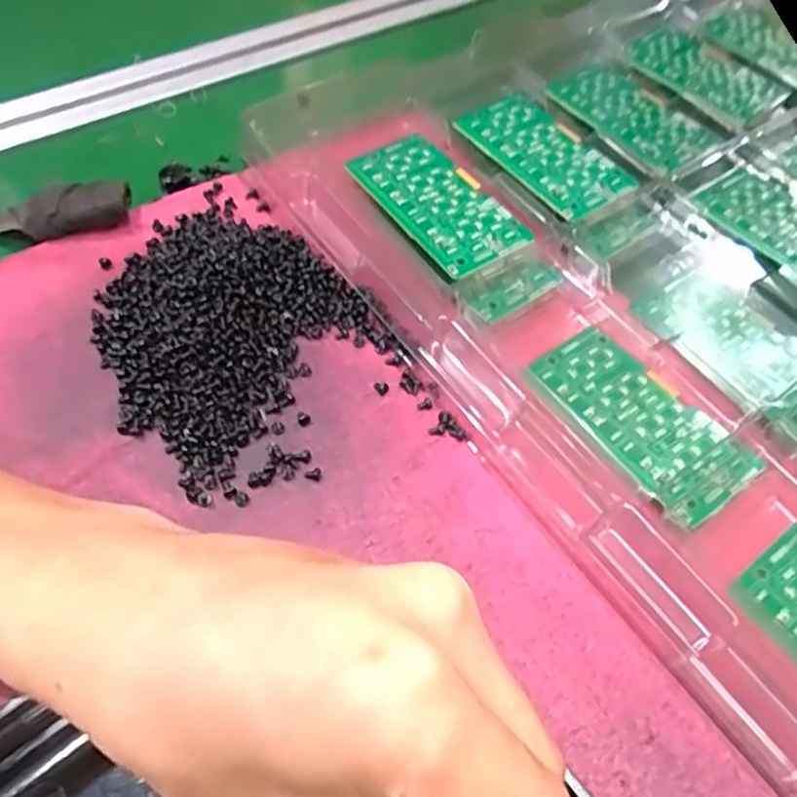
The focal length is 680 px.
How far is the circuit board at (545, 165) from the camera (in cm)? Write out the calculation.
Endpoints: (480, 108), (604, 206)
Actual span ~ 8.2 cm
Span in pixels = sqrt((604 - 480)**2 + (206 - 108)**2) = 158 px
Depth = focal length * actual span / span in pixels = 680 * 8.2 / 158 = 35.3 cm
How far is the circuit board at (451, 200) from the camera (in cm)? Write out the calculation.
Endpoints: (384, 145), (496, 261)
Actual span ~ 7.8 cm
Span in pixels = sqrt((496 - 384)**2 + (261 - 145)**2) = 161 px
Depth = focal length * actual span / span in pixels = 680 * 7.8 / 161 = 32.9 cm
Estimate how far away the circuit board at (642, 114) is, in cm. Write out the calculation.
Endpoints: (565, 75), (694, 161)
Actual span ~ 8.6 cm
Span in pixels = sqrt((694 - 565)**2 + (161 - 75)**2) = 155 px
Depth = focal length * actual span / span in pixels = 680 * 8.6 / 155 = 37.7 cm
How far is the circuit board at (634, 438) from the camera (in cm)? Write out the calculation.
Endpoints: (563, 343), (730, 501)
Actual span ~ 9.6 cm
Span in pixels = sqrt((730 - 563)**2 + (501 - 343)**2) = 230 px
Depth = focal length * actual span / span in pixels = 680 * 9.6 / 230 = 28.4 cm
